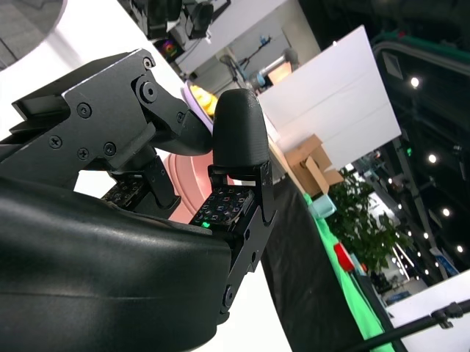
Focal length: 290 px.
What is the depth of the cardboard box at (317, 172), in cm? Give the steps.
True size ≈ 40.8 cm
Endpoints: (299, 144), (328, 190)
Size in the image = √((328 - 299)² + (190 - 144)²) = 54 px
Depth = focal length · true size / size in the image = 290 · 40.8 / 54 = 219.1 cm
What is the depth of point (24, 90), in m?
0.27
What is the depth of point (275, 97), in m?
2.08
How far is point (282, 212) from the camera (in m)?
1.11
